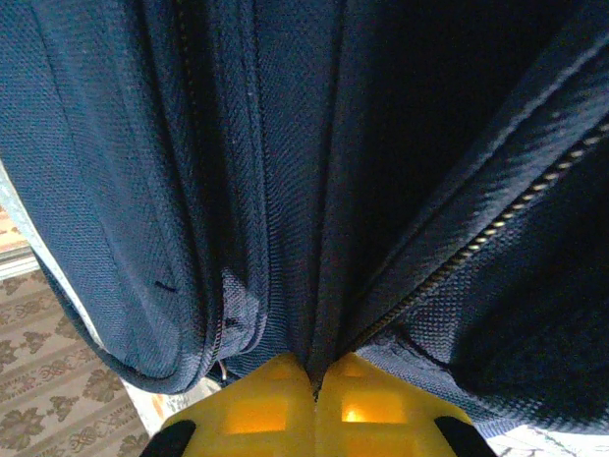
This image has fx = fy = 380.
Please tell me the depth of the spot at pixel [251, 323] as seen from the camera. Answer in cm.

It's 10 centimeters away.

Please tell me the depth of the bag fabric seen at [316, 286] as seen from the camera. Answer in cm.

It's 8 centimeters away.

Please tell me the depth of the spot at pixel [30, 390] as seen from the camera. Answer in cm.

It's 69 centimeters away.

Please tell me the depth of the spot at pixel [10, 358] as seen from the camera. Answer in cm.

It's 71 centimeters away.

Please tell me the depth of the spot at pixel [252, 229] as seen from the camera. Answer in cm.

It's 8 centimeters away.

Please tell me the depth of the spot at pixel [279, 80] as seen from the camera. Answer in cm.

It's 7 centimeters away.

